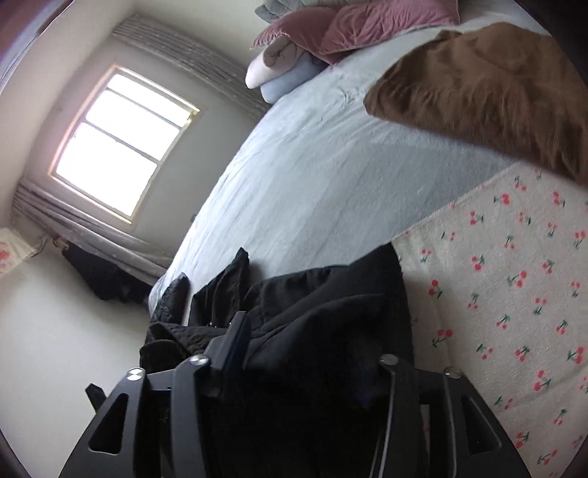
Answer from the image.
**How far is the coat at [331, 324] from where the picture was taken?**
Around 11.5 centimeters.

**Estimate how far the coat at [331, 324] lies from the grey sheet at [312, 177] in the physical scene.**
Around 34.8 centimeters.

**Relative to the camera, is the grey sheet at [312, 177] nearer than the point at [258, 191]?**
Yes.

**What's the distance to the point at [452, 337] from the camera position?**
Around 13.6 centimeters.

